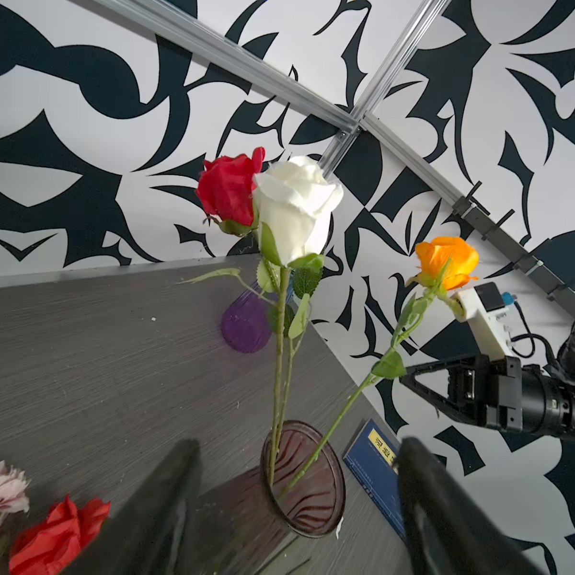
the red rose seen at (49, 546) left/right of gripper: left
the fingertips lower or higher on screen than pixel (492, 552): higher
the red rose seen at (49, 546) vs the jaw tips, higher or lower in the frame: lower
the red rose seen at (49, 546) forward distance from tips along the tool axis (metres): 0.10
